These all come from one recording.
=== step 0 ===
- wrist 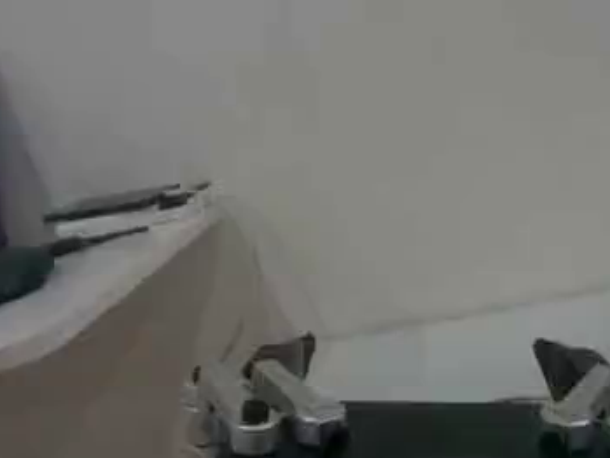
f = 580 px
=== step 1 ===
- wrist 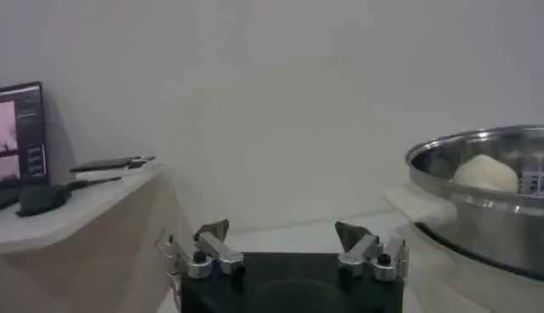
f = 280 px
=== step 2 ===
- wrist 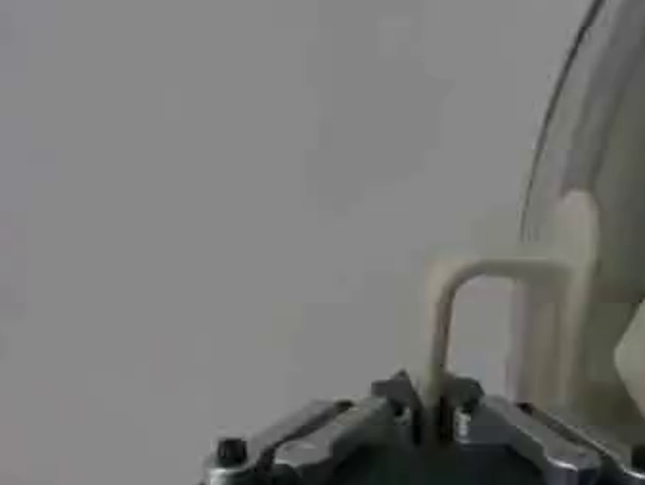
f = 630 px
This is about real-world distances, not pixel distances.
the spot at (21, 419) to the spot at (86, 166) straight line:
0.233 m.
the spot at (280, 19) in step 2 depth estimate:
0.507 m.
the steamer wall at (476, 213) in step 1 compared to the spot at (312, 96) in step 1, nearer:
The steamer wall at (476, 213) in step 1.
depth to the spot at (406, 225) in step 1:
0.380 m.
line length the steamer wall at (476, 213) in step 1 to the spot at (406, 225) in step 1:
0.125 m.
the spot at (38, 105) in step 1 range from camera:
0.674 m.
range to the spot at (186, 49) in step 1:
0.649 m.
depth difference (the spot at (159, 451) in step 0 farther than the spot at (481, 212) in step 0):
0.217 m.
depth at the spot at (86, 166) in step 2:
0.543 m.
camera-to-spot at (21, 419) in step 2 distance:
0.587 m.
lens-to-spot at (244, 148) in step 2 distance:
0.528 m.
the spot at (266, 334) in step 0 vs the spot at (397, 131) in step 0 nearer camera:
The spot at (397, 131) in step 0.
